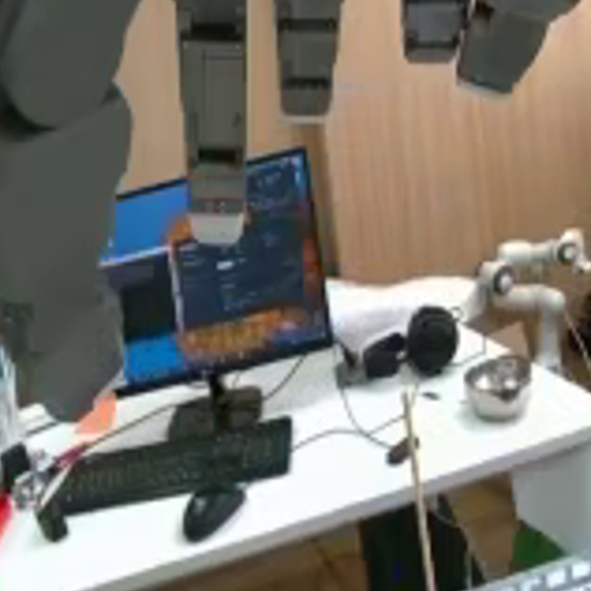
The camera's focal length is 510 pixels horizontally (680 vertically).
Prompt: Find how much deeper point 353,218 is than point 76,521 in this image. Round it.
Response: 1.7 metres

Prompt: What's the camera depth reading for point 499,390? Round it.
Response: 0.9 metres

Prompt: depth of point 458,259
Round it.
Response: 2.7 metres

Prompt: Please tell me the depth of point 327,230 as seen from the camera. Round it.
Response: 2.7 metres

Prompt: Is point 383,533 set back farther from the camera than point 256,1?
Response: no

